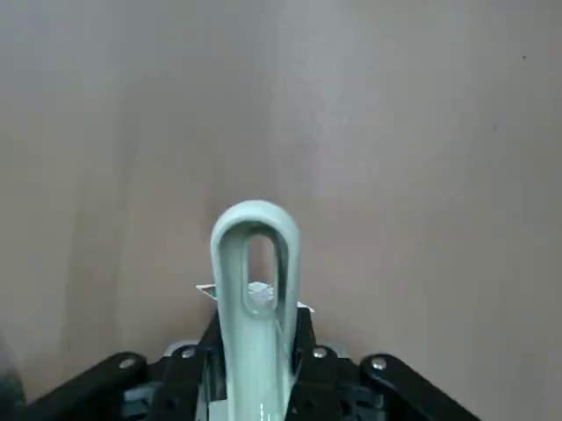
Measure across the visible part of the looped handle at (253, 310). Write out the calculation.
Actual size ≈ 3.0 cm
Endpoints: (219, 310), (296, 310)
Apparent size = 296 - 219 = 77 px
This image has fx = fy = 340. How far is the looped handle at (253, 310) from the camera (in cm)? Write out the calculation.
Distance = focal length × actual size / apparent size = 340 × 3.0 / 77 = 13.2 cm
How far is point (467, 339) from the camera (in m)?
0.25
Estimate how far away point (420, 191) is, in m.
0.25
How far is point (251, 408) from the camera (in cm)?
14.3
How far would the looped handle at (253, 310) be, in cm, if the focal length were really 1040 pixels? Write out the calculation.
Distance = focal length × actual size / apparent size = 1040 × 3.0 / 77 = 40.5 cm
